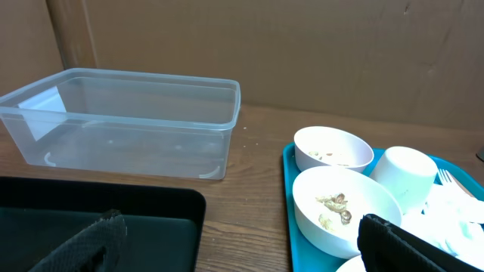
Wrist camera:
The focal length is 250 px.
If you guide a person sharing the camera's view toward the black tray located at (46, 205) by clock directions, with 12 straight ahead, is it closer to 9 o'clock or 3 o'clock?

9 o'clock

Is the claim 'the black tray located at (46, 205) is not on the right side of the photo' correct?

yes

